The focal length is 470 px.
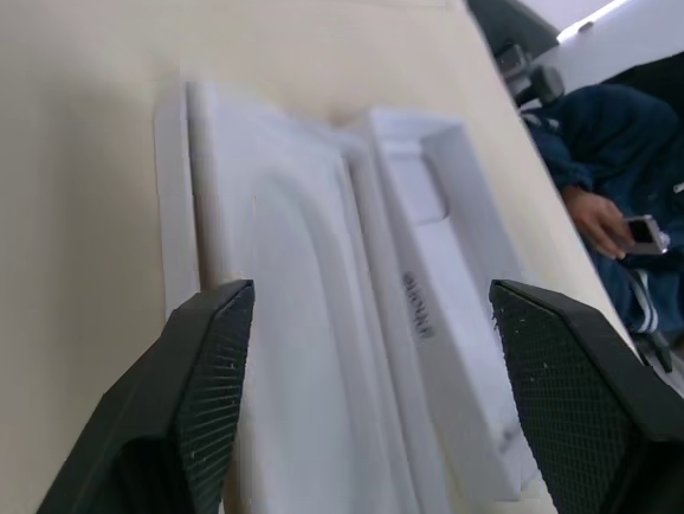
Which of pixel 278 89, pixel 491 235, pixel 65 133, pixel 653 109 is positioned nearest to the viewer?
pixel 65 133

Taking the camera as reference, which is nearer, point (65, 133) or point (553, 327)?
point (553, 327)

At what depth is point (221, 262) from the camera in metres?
0.14

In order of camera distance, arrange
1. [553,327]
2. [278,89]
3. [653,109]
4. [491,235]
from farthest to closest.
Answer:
[653,109] > [491,235] > [278,89] > [553,327]

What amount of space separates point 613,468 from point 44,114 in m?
0.15

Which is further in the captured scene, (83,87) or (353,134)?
(353,134)

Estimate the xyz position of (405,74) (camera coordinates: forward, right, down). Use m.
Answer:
(0.299, 0.041, -0.117)

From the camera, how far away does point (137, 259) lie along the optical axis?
13.5 centimetres

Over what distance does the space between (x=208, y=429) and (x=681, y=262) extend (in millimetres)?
1119

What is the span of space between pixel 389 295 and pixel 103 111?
129mm

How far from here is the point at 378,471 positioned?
17.3 cm

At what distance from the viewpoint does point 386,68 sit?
0.28 meters

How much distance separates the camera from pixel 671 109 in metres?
0.95

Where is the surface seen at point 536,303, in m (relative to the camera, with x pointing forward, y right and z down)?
(0.085, 0.035, 0.009)

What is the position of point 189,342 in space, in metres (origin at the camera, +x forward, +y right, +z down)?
(0.070, -0.023, 0.013)

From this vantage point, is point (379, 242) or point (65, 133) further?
point (379, 242)

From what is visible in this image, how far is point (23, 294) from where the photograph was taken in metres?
0.11

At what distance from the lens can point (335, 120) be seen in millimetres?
226

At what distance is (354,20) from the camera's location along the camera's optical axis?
27.4cm

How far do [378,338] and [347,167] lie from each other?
0.259 feet

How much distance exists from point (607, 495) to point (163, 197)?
13.3 centimetres

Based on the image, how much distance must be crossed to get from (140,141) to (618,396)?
0.14 meters

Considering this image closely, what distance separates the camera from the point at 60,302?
118 mm
